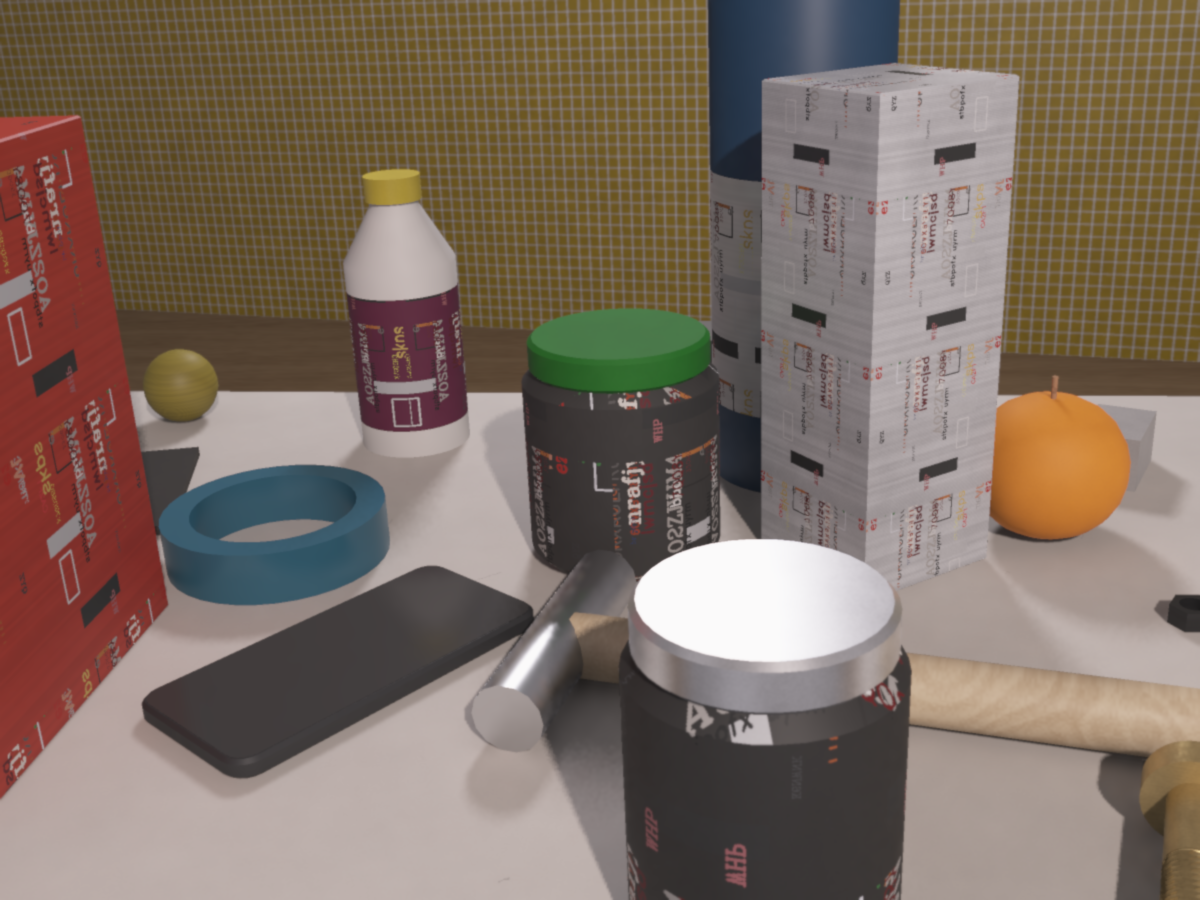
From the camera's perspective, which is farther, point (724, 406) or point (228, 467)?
point (228, 467)

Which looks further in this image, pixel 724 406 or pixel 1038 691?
pixel 724 406

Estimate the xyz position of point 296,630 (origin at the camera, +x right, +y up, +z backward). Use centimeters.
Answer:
(-12.3, -7.3, -55.2)

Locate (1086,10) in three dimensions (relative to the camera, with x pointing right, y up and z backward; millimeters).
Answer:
(1145, 1034, -3212)

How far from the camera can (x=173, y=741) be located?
0.496m

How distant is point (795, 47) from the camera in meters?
0.596

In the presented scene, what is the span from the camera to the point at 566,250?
3823mm

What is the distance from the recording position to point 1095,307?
3.453m

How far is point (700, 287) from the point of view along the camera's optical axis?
147.45 inches

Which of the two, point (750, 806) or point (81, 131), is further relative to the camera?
point (81, 131)

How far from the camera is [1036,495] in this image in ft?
1.929

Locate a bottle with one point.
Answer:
(405,324)

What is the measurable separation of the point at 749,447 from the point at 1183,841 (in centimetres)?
32.4

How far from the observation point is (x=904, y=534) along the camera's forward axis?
0.570m

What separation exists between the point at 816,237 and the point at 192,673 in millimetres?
297

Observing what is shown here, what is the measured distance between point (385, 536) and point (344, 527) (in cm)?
3.0

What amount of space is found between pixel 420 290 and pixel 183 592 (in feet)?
0.670

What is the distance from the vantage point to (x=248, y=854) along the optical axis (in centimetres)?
43.3

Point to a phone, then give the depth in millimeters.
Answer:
[333,669], 522 millimeters
